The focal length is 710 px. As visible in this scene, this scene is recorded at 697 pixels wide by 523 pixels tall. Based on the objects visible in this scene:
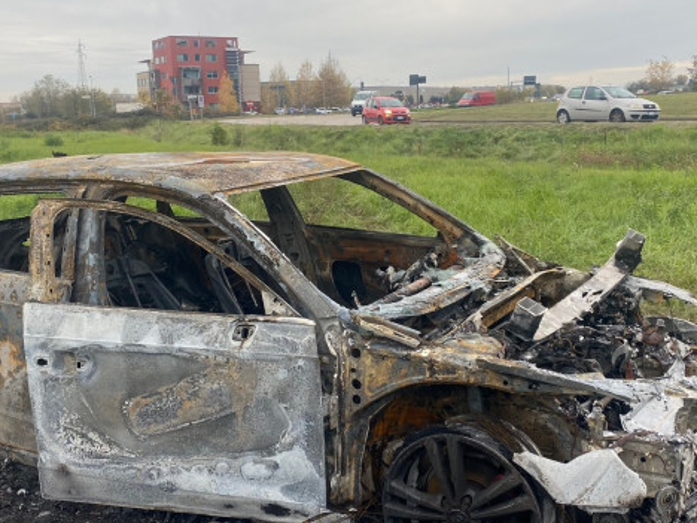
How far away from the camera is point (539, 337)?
10.2 feet

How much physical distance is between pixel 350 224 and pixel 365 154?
11937 mm

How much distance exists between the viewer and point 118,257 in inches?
171

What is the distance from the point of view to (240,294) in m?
4.70

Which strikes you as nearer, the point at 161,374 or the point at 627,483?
the point at 627,483

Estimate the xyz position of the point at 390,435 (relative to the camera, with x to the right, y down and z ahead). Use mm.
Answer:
(182, 740, 3051)

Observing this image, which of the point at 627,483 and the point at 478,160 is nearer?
the point at 627,483

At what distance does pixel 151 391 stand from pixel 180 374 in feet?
0.54

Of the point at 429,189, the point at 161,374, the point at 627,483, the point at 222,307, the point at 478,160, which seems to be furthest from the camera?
the point at 478,160

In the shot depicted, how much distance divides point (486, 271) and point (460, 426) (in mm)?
1166

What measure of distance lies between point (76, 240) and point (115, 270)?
95 cm

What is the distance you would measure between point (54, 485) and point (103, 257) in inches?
41.4

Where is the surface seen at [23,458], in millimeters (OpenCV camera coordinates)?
(-1588, 959, 3580)

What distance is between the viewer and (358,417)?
9.47 feet

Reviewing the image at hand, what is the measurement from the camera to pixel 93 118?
52330 millimetres

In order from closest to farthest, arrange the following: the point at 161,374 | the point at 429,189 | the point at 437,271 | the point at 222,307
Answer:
the point at 161,374, the point at 437,271, the point at 222,307, the point at 429,189

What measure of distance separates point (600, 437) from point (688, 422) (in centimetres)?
48

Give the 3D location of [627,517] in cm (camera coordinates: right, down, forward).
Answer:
(107, 98, 272)

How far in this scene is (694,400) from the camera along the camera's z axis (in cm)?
280

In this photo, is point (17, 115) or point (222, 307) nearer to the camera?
point (222, 307)

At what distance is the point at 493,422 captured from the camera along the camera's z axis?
2.86 metres

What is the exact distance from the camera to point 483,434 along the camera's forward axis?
9.07ft

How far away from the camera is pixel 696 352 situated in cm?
352
